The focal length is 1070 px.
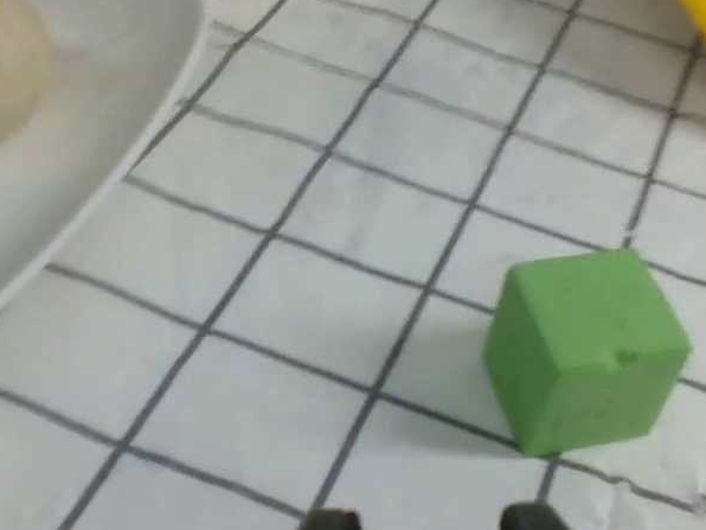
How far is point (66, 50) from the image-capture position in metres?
0.339

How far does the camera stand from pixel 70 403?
0.257 m

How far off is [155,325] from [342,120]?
103 mm

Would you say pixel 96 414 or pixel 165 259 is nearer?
pixel 96 414

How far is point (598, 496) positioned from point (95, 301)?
0.136m

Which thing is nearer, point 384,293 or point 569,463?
point 569,463

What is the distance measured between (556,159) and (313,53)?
0.297 feet

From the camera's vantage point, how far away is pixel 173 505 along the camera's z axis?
24.1 cm

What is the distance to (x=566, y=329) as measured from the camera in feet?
0.802

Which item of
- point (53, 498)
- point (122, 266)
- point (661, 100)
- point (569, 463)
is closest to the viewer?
point (53, 498)

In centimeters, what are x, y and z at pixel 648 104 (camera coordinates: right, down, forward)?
(10.2, -5.5, 37.0)

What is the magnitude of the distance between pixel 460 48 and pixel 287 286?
0.436ft

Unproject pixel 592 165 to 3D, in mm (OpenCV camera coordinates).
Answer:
(77, -32, 344)

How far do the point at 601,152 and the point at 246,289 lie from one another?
0.433 ft

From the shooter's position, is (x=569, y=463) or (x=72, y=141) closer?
(x=569, y=463)

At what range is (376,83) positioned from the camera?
360 millimetres

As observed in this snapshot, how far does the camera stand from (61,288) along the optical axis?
0.928 feet

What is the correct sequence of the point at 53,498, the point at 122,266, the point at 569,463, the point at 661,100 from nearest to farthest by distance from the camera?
the point at 53,498
the point at 569,463
the point at 122,266
the point at 661,100

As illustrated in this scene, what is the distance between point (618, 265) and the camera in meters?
0.260

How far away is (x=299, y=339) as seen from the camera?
279 mm

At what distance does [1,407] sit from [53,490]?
2.7 centimetres

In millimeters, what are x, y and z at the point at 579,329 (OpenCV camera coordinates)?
(52, 15, 245)

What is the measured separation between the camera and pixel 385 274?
29.9cm
